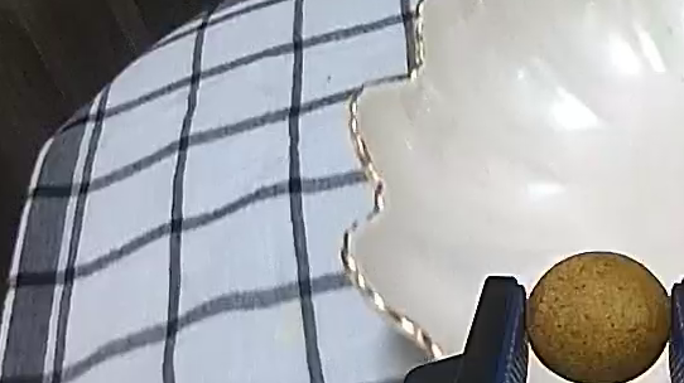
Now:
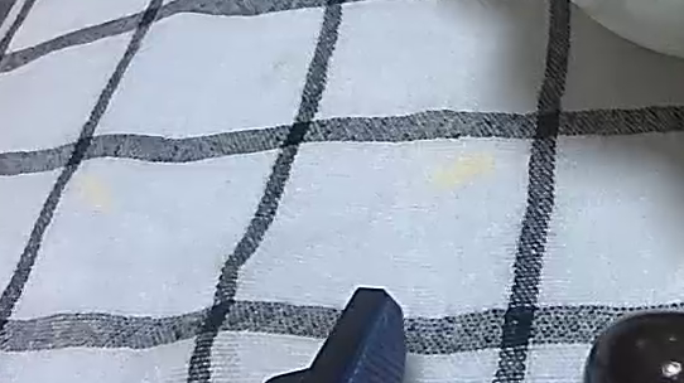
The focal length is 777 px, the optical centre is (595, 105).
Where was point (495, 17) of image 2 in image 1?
out of view
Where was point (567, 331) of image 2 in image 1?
out of view
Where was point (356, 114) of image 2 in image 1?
out of view
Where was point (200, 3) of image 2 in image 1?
out of view
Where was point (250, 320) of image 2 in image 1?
out of view
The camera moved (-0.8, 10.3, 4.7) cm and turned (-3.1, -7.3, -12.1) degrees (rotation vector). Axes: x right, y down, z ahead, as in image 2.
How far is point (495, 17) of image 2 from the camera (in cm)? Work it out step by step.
In image 1: out of view, so can't triangulate
Depth by eye ≈ 20.5 cm
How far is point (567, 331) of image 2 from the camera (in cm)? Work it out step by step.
In image 1: out of view, so can't triangulate
Depth by eye ≈ 14.0 cm
